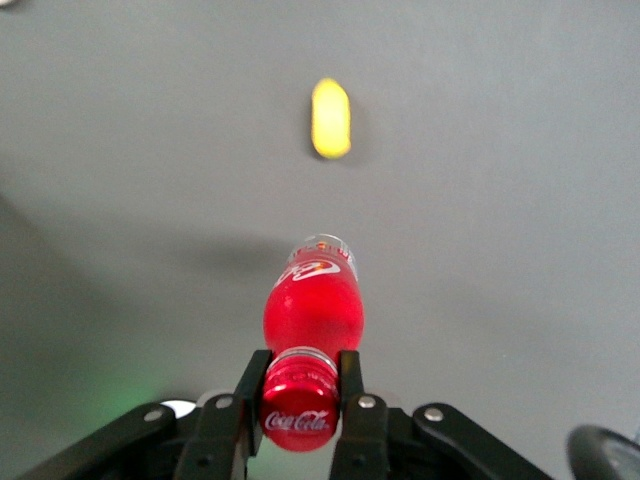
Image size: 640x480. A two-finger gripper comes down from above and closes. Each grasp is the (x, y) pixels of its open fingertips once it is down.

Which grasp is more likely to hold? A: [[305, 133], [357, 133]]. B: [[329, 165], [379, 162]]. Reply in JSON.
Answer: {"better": "A", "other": "slips"}

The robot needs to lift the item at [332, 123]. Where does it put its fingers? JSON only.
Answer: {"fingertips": [[305, 118], [356, 119]]}

